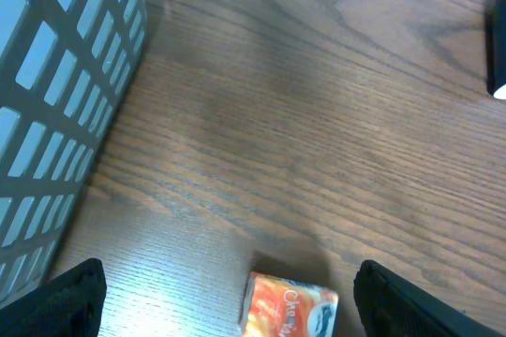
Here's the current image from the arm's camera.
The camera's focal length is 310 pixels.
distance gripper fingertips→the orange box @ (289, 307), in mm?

177 millimeters

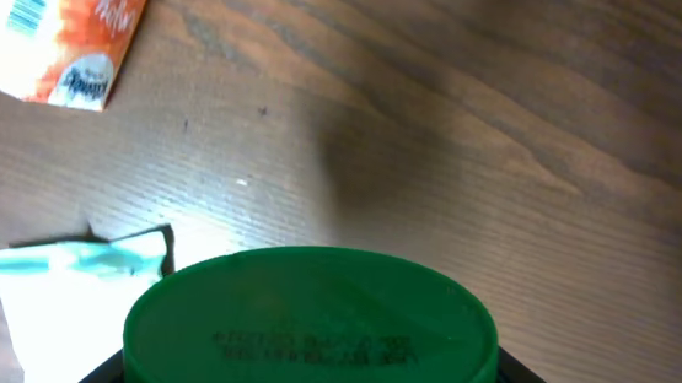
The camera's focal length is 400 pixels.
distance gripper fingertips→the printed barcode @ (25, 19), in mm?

145 millimeters

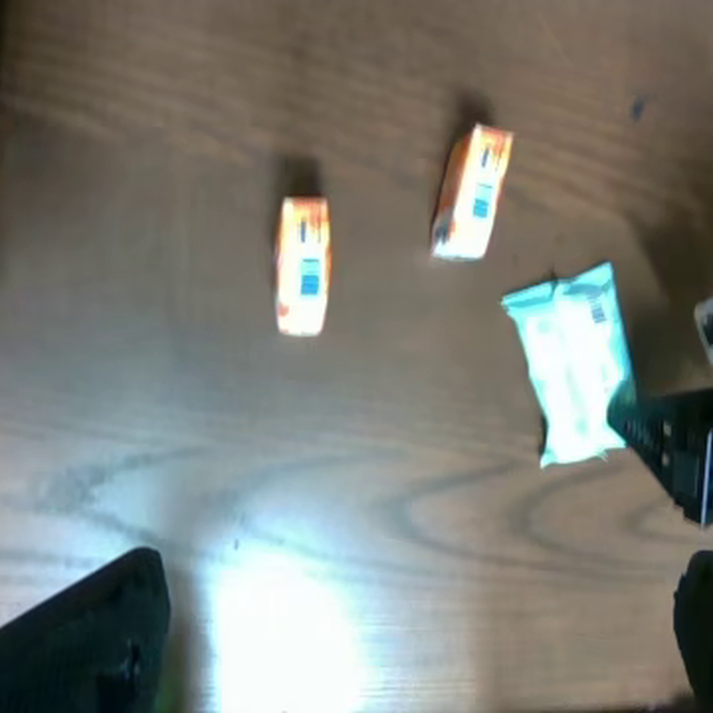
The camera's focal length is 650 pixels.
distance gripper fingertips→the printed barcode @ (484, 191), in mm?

323 millimeters

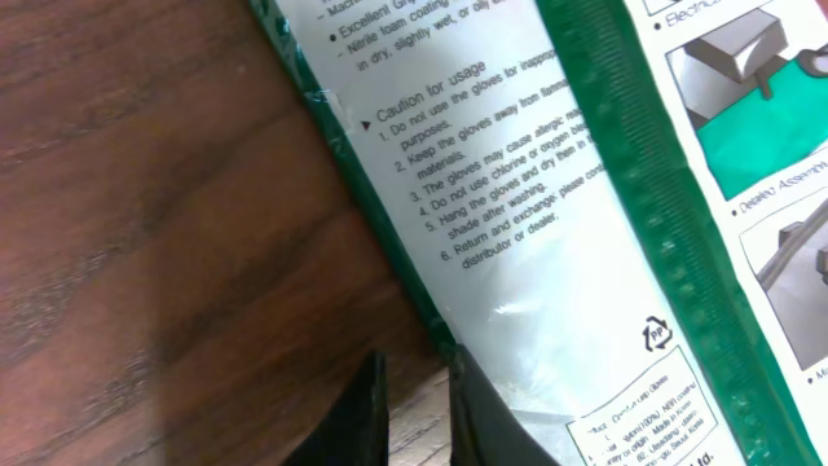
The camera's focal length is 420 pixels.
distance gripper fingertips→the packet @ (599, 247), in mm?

56 millimeters

